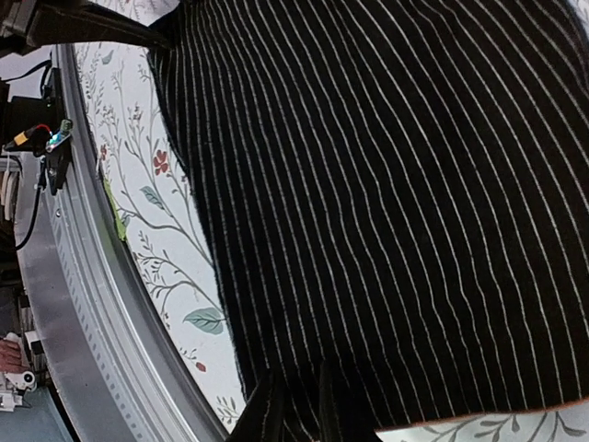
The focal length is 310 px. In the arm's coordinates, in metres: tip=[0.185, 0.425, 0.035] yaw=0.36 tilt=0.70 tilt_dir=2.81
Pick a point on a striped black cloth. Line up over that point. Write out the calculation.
Striped black cloth: pixel (381, 154)
Spot straight below the gripper: (331, 355)
Gap right in the picture ≈ 0.019 m
Gap up in the picture ≈ 0.073 m
Picture right, in the arm's axes = (cos(yaw), sin(yaw)) = (cos(0.36), sin(0.36)) = (0.936, 0.352)
Picture up, in the arm's axes = (-sin(yaw), cos(yaw)) = (-0.352, 0.936)
Move = gap right × picture right + gap up × picture up = 0.019 × (0.936, 0.352) + 0.073 × (-0.352, 0.936) = (-0.008, 0.075) m
Goal = tip + move = (0.185, 0.425) + (-0.008, 0.075) = (0.177, 0.500) m
Length of the move = √((-0.008)² + 0.075²) = 0.075 m
Lined up before moving (within 0.02 m)? 0.075 ≥ 0.02, so no
